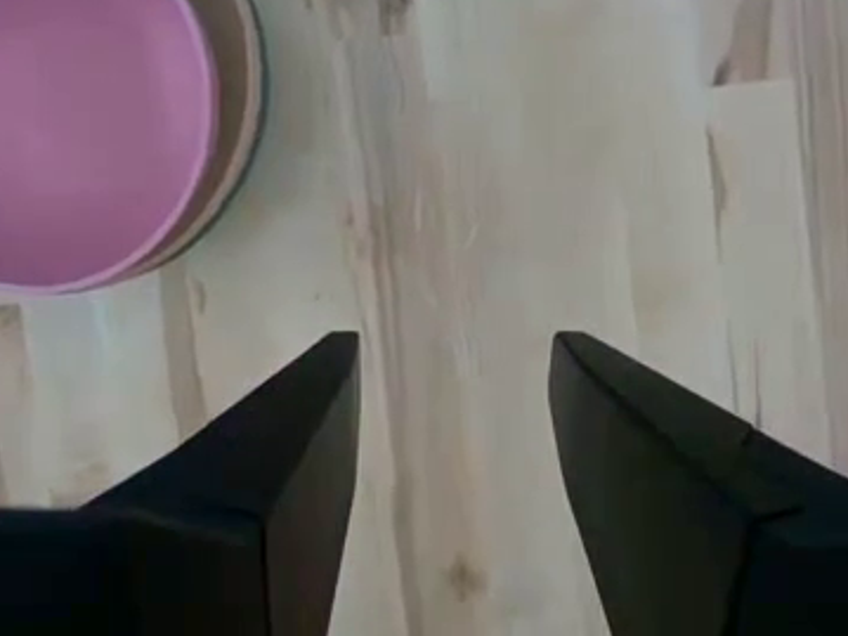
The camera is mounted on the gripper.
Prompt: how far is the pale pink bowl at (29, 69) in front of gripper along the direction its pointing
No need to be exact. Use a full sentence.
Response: The forward offset of the pale pink bowl at (29, 69) from the gripper's fingertips along the approach axis is 0.20 m.

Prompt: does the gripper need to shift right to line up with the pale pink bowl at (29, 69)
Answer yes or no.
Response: no

